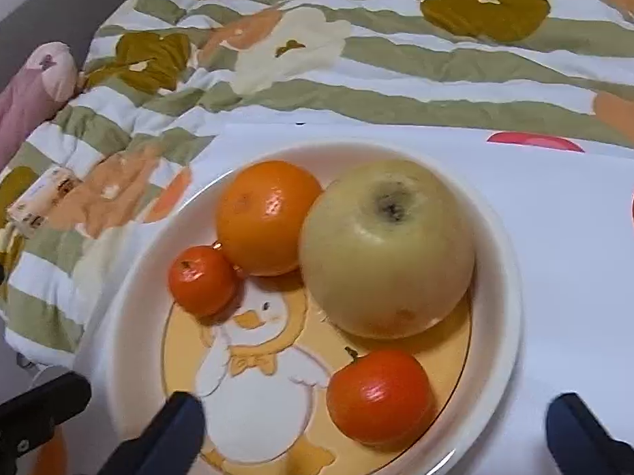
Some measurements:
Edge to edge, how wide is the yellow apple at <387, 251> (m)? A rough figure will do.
0.07 meters.
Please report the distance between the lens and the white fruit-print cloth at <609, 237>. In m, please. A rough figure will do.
0.19 meters.
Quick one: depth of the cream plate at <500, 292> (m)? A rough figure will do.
0.16 meters.
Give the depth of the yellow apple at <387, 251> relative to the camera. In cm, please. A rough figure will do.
14 centimeters.
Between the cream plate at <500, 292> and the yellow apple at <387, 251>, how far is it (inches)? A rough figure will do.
2 inches.
